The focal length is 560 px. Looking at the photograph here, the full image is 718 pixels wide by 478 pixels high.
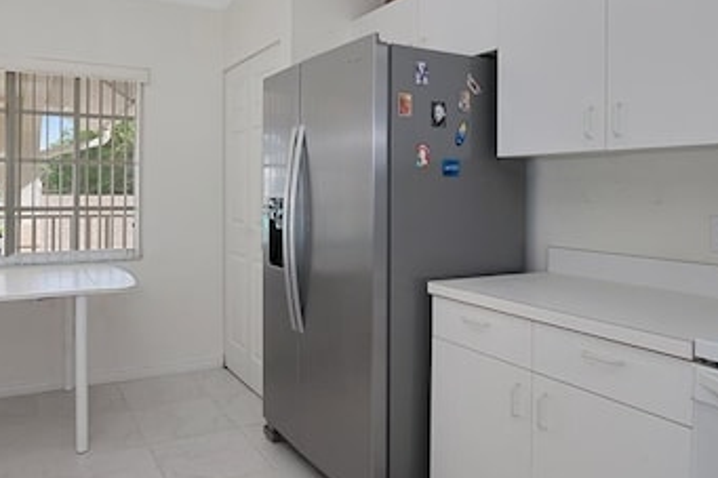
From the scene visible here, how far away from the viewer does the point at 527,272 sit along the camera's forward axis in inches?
98.6

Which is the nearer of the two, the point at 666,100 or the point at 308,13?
the point at 666,100

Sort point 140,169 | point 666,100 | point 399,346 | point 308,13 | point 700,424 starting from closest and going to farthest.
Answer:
point 700,424, point 666,100, point 399,346, point 308,13, point 140,169

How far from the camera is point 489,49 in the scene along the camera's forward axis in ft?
7.43

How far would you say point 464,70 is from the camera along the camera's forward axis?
222 centimetres

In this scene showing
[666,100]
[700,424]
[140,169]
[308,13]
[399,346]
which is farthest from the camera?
[140,169]

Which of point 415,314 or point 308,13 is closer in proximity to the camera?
point 415,314

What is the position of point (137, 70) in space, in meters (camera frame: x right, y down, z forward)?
(-1.49, -1.13, 3.51)

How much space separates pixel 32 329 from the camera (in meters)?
3.23

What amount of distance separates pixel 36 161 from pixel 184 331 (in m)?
1.50

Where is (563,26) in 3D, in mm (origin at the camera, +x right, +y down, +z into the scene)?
(669, -725, 1995)

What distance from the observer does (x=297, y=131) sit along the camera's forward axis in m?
2.40

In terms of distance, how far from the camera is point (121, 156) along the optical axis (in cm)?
359

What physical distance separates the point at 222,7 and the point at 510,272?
107 inches

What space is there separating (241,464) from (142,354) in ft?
4.69

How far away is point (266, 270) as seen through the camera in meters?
2.74

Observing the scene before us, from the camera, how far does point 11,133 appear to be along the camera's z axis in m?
3.19

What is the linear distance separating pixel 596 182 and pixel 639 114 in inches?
20.6

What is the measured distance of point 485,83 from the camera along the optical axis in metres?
2.29

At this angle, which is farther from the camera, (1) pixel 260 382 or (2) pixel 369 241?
(1) pixel 260 382

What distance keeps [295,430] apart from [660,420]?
153cm

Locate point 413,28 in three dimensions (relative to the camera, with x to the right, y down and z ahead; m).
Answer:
(0.23, -0.99, 2.66)

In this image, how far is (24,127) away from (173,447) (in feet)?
7.16
